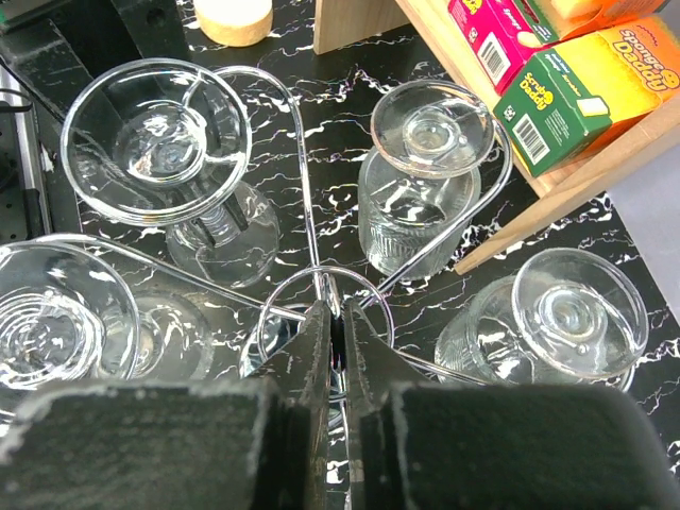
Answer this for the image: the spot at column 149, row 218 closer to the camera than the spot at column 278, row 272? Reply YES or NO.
YES

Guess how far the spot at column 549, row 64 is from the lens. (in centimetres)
29.2 cm

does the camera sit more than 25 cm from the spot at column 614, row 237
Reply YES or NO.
YES

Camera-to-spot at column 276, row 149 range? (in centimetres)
56.2 cm

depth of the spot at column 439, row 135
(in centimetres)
19.8 cm

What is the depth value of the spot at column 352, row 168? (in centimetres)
56.9 cm

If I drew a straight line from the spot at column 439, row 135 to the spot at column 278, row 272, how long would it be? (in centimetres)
34.5 cm

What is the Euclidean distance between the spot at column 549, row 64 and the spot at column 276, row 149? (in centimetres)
35.9 cm

